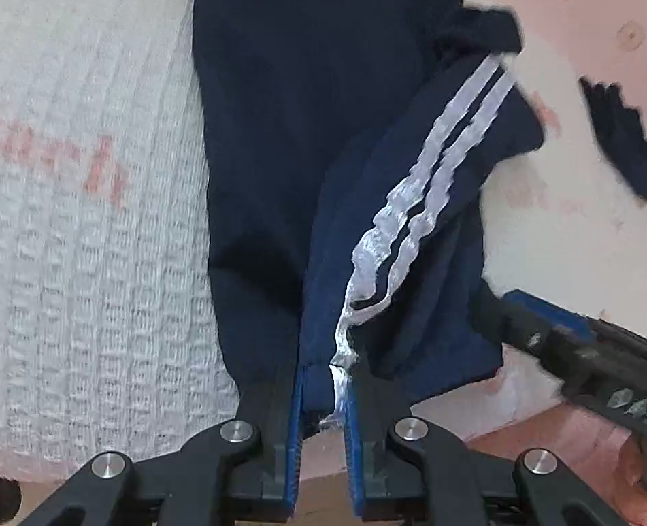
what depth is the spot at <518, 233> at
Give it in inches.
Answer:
Approximately 10.4 inches
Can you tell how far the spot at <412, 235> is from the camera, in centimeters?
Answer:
Approximately 14.9 centimeters
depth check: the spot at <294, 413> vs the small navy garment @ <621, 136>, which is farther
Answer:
The small navy garment @ <621, 136>
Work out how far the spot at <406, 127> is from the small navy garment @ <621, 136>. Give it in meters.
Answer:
Approximately 0.462 meters
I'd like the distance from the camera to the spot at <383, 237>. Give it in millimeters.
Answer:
Approximately 139 millimeters
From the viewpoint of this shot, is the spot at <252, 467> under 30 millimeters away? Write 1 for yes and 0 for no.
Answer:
0
